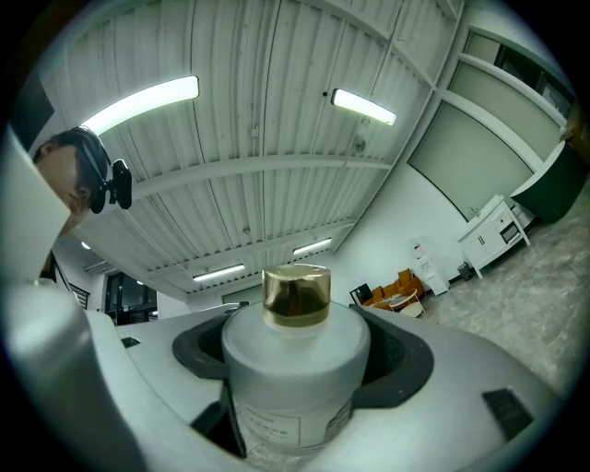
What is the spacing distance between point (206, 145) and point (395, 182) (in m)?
3.636

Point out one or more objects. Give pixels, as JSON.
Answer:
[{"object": "gold cap", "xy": [297, 295]}, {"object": "bottle", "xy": [295, 363]}]

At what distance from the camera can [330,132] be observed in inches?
65.98

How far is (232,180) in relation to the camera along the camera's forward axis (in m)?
1.708

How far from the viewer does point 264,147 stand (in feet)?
5.042

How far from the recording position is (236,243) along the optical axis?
9.292 feet

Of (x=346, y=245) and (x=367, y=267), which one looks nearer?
(x=367, y=267)

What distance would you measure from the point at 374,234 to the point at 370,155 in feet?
7.064

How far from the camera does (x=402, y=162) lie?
2.438m

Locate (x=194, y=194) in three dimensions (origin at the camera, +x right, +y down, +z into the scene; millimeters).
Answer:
(-1399, -579, 1589)

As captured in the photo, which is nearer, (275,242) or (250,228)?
(250,228)

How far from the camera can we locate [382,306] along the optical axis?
3.015 meters

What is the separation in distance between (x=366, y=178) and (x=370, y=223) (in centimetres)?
136.4

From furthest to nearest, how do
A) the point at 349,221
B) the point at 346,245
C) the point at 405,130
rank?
the point at 346,245 > the point at 349,221 > the point at 405,130

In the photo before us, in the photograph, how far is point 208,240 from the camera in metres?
2.388

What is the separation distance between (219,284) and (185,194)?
3511 millimetres

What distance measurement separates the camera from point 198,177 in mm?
1276

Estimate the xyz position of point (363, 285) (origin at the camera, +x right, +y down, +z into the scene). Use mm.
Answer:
(2167, 1564, 4198)
